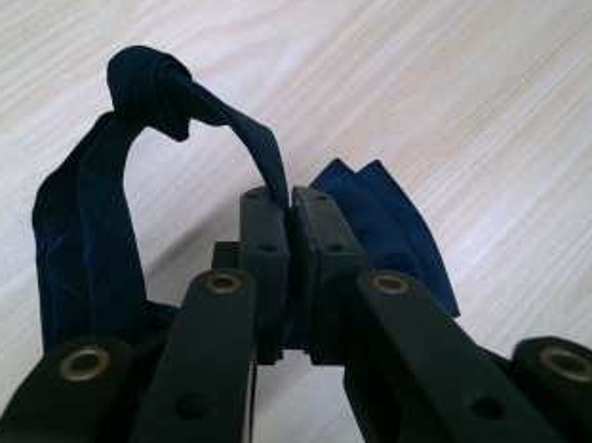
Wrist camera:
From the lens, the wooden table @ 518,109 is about 20.3 cm away.
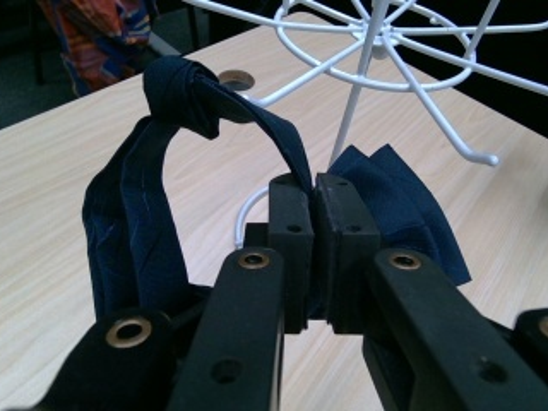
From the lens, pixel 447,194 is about 41.1 cm away.
